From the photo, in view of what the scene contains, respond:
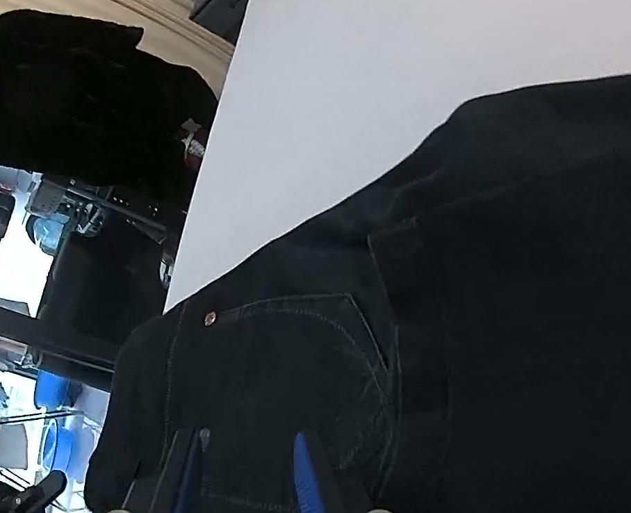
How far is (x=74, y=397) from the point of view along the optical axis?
2.22m

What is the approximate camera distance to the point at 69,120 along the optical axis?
3.560ft

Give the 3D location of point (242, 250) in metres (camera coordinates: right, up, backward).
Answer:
(-0.063, 0.006, -0.376)

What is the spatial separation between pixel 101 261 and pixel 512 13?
1.48m

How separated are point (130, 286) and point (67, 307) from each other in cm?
27.6

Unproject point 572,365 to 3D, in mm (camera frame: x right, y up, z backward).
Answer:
(98, -36, -139)

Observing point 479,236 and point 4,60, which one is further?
point 4,60

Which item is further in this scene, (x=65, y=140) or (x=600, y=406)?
(x=65, y=140)

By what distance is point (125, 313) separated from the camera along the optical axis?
1423 millimetres

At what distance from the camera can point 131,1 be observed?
143.2cm

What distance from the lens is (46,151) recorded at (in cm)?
108.3

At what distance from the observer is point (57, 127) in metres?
1.07

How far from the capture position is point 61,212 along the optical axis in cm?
146.5

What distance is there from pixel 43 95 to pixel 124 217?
59.1cm

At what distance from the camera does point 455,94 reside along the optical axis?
0.895ft

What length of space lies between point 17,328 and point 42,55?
821 millimetres

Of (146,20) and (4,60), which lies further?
(146,20)
